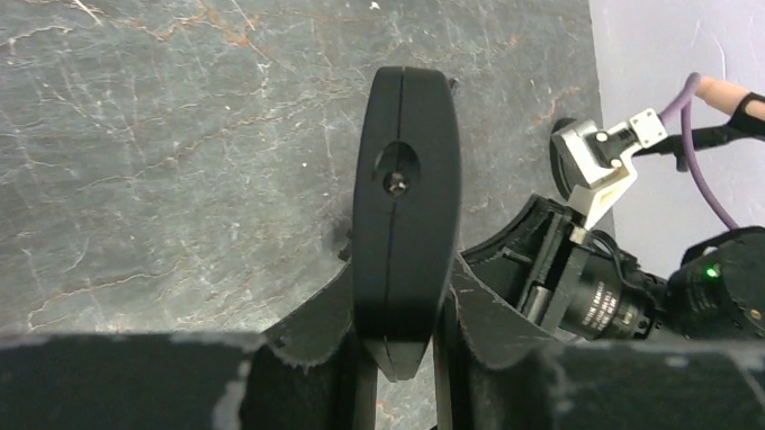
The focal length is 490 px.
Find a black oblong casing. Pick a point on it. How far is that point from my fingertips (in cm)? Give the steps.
Where the fingertips would meet: at (406, 250), depth ≈ 14.9 cm
Black oblong casing: at (404, 225), depth ≈ 7.1 cm
Ahead = object depth − fingertip depth = 7.1 − 14.9 = -7.8 cm
Right of the fingertips ≈ 0.1 cm
Down from the fingertips ≈ -1.4 cm
Total distance = √(ahead² + right² + down²) = √((-7.8)² + 0.1² + (-1.4)²) = 7.9 cm
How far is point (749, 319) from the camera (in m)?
0.23
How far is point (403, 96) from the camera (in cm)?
7.2
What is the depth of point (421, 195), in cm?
7.2
